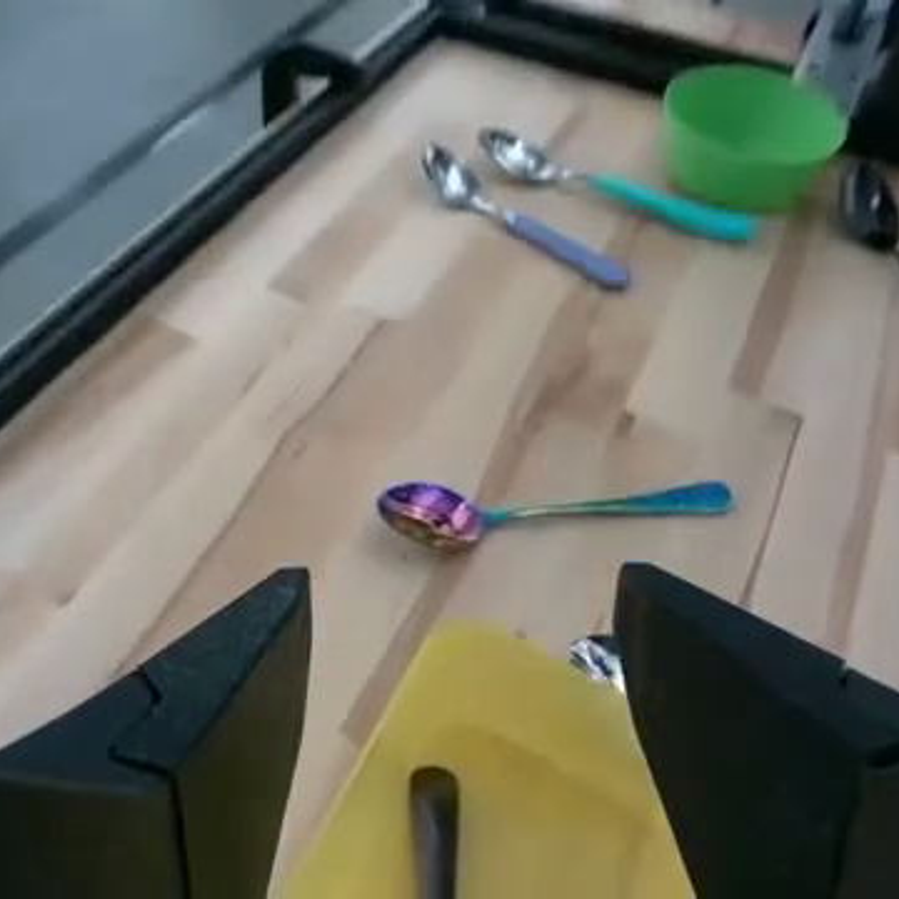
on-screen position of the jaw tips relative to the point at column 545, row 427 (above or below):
below
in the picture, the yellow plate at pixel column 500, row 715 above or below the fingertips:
below
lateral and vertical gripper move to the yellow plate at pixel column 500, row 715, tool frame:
right: 3.2 centimetres, then down: 15.6 centimetres
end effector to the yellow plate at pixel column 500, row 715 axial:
17.7 centimetres
